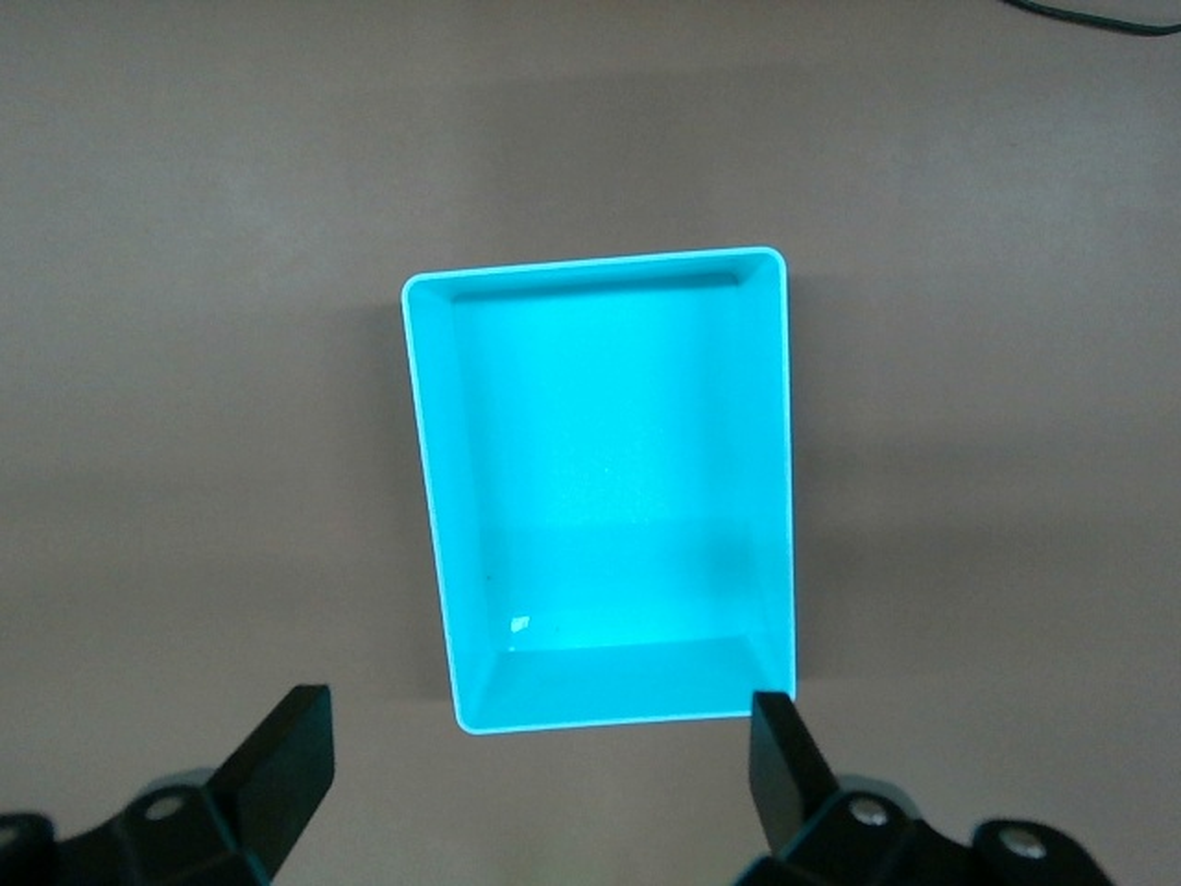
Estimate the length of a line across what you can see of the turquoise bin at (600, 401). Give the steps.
Actual size ≈ 23.8 cm
Opposite edges: (429, 505), (789, 478)
Size in pixels = √((789 - 429)² + (505 - 478)²) = 361 px
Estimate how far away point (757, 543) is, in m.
0.552
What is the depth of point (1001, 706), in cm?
60.0
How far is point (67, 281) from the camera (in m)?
0.545
